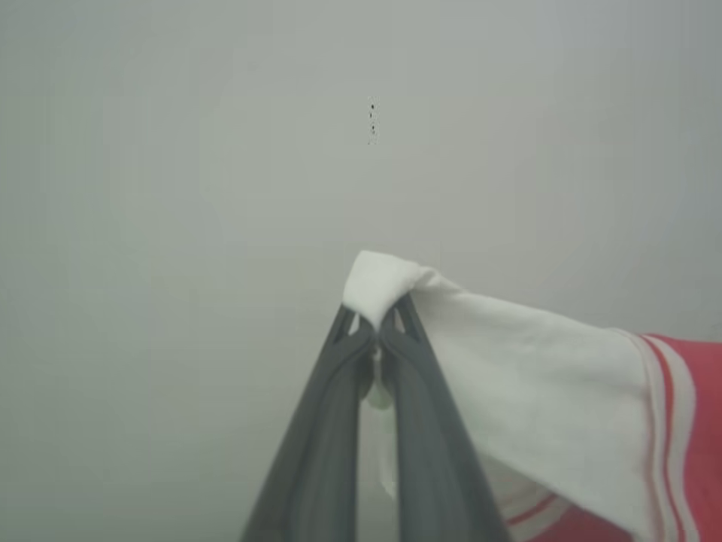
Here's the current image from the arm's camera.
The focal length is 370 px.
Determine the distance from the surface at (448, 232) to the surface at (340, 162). It comes to 18 cm.
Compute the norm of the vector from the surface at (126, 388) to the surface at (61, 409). Approximately 9 cm.
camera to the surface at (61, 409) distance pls 51 cm, roughly.
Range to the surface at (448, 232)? 51 cm from the camera.
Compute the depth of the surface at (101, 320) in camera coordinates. Maybe 49 cm.
